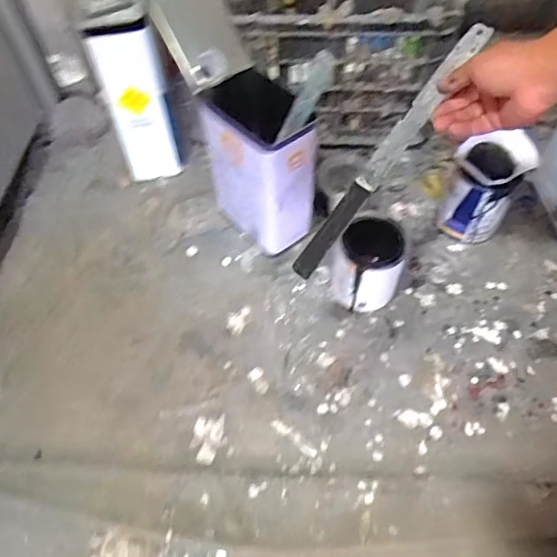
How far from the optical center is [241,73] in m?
0.820

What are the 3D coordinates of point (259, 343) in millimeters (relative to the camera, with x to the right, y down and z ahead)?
(-31, 107, 840)

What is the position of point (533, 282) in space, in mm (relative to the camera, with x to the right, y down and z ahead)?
(438, 8, 913)

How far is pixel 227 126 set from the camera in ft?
2.516

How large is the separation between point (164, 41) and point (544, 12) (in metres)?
0.923

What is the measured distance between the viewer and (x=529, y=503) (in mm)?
695

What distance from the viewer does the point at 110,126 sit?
115.6cm

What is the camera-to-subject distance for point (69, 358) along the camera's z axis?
860 millimetres

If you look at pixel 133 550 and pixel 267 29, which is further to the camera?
pixel 267 29

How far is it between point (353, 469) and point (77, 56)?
1.016 metres

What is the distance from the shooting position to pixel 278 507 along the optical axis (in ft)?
2.289

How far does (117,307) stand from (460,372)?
58.9 centimetres

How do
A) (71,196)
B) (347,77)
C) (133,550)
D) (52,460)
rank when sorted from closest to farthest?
1. (133,550)
2. (52,460)
3. (347,77)
4. (71,196)

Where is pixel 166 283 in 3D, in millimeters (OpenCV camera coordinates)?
(-204, 10, 926)

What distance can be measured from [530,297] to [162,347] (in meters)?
0.623

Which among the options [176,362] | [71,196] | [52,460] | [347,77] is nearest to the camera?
[52,460]

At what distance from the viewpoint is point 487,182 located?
86.2 centimetres

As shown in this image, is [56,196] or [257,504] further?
[56,196]

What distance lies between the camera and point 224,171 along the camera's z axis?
86.4cm

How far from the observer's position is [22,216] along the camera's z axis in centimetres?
105.4

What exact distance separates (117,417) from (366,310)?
0.436 m

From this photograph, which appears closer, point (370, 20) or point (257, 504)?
point (257, 504)

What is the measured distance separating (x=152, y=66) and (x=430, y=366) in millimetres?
671
